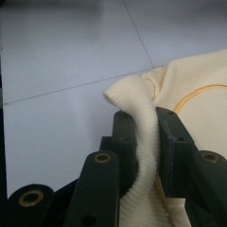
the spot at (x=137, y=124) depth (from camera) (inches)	3.8
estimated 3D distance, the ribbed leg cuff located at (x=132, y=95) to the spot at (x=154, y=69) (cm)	5.9
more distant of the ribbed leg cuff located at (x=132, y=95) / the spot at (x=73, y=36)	spot at (x=73, y=36)
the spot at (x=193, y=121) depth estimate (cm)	11.9
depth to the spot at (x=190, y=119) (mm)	120
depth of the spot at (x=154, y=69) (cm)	15.0
